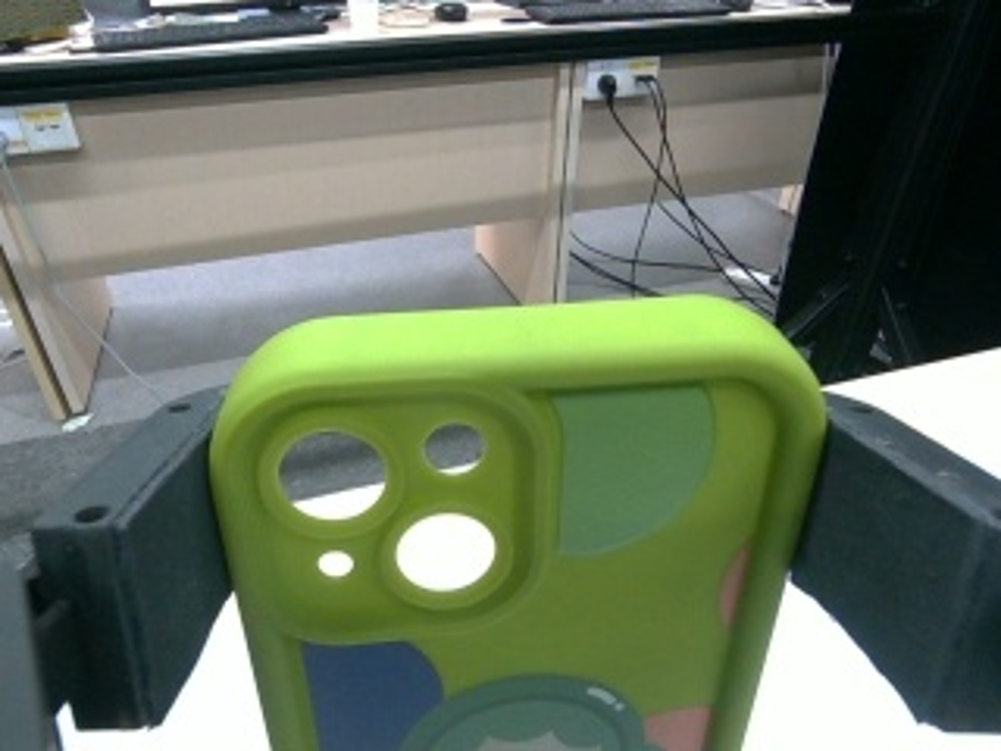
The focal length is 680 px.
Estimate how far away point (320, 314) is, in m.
2.02
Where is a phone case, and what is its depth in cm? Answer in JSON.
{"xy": [514, 599], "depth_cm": 8.4}
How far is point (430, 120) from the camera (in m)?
1.47
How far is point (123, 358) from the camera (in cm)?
184.9
